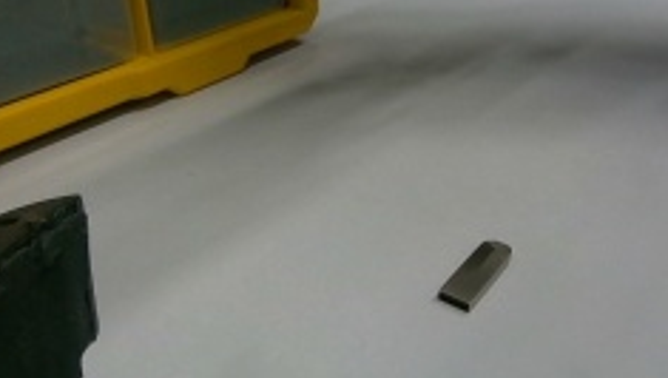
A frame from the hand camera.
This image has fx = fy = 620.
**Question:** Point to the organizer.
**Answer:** [21, 120]

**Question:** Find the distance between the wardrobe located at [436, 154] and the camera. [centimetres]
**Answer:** Can't see any wardrobe.

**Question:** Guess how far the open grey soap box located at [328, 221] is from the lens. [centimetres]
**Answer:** Not in the image.

